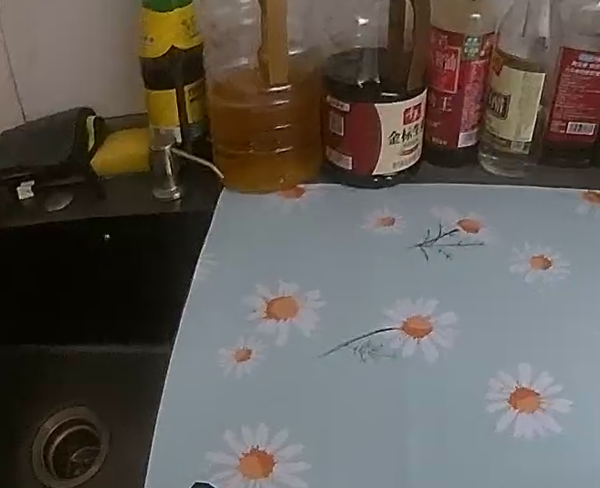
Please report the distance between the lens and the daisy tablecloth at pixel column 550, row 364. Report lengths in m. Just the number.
0.366

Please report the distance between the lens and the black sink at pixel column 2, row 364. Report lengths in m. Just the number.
0.673

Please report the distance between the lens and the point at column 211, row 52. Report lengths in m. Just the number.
0.497

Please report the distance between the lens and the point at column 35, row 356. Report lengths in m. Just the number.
0.677

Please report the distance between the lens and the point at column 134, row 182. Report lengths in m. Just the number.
0.602

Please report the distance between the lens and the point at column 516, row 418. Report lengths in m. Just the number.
0.336

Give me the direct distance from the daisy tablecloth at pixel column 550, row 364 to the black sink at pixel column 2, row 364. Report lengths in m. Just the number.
0.664

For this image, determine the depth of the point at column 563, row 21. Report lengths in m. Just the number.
0.462

